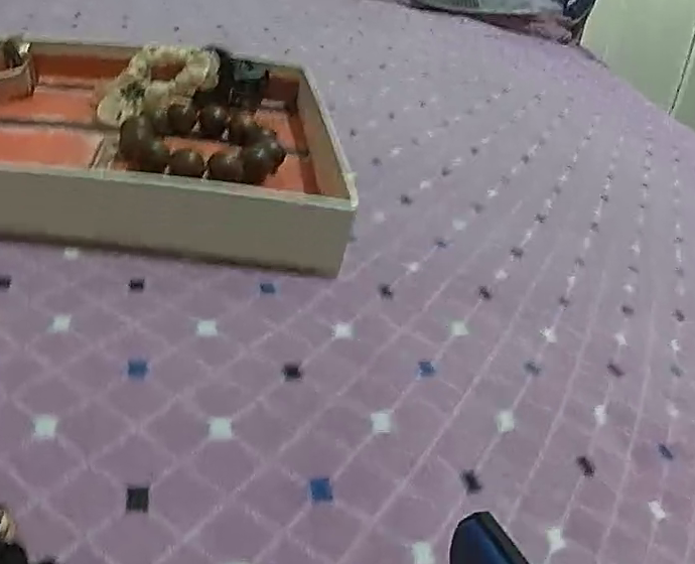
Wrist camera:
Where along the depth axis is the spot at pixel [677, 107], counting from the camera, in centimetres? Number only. 157.3
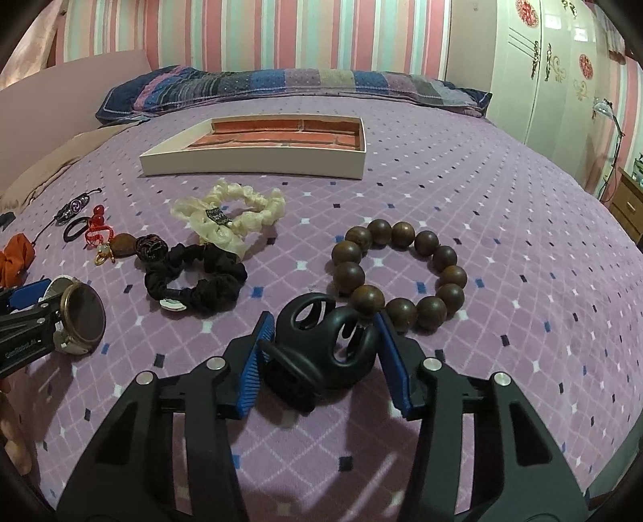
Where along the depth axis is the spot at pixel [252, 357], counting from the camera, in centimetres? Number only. 8.5
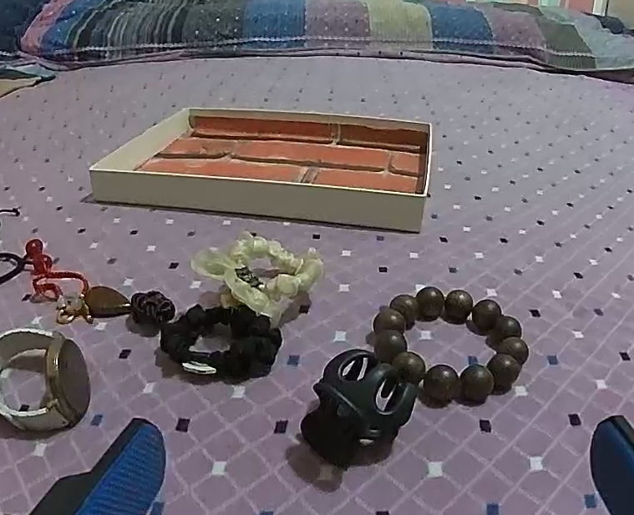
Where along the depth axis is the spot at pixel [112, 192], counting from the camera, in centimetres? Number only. 48.7
